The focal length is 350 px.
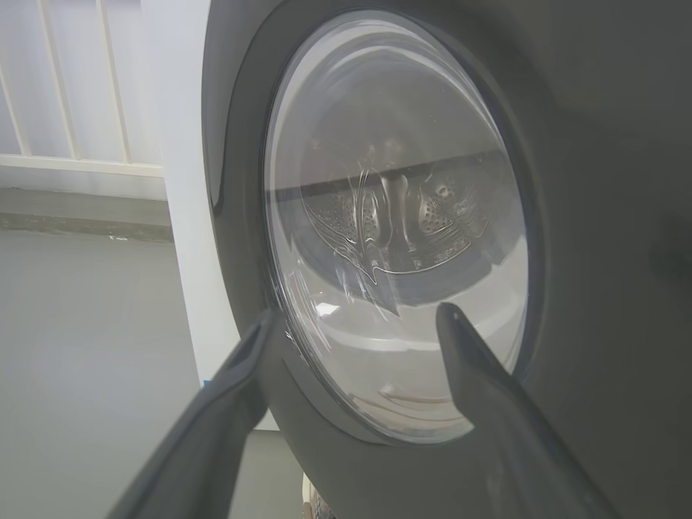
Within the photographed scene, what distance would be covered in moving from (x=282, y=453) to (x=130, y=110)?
3.636 ft

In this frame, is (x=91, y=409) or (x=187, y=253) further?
(x=91, y=409)

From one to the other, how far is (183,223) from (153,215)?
95.9 cm

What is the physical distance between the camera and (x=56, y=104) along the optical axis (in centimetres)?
112.3

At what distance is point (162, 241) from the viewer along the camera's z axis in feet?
4.114

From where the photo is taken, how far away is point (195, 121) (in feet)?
1.262

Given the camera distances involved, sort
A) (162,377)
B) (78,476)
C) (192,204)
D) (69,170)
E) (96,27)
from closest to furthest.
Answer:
1. (192,204)
2. (78,476)
3. (162,377)
4. (96,27)
5. (69,170)

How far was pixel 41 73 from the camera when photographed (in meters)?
1.077

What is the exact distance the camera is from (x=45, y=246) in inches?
46.00

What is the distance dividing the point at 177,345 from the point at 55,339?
27.1 centimetres

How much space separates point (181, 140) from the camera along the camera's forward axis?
0.397m

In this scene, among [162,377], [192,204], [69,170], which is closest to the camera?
[192,204]

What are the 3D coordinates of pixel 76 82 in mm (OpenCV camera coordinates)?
(-818, -536, 1092)

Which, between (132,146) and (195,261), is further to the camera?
(132,146)

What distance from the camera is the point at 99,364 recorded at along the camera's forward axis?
76.4 cm

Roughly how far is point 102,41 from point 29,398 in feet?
3.165

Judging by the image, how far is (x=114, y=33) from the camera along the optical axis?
1.026m

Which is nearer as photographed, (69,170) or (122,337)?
(122,337)

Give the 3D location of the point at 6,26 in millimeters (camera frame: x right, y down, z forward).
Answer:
(-979, -671, 1009)

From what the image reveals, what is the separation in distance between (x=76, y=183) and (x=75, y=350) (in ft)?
2.719

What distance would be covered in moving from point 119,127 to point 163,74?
992 millimetres

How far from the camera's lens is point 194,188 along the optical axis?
1.384ft

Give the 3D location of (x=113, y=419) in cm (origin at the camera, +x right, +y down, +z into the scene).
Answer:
(-41.0, 28.2, 65.2)
